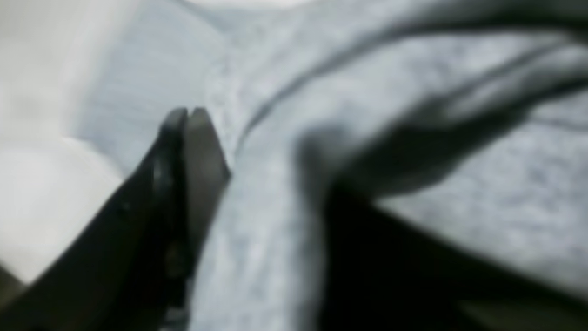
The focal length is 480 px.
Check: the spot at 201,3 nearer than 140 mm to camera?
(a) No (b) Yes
(a)
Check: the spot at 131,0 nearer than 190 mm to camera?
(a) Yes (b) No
(b)
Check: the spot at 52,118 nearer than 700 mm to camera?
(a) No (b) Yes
(b)
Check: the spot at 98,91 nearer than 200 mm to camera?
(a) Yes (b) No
(b)
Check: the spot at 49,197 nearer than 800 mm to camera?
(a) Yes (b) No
(a)
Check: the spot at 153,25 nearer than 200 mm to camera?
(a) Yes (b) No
(b)
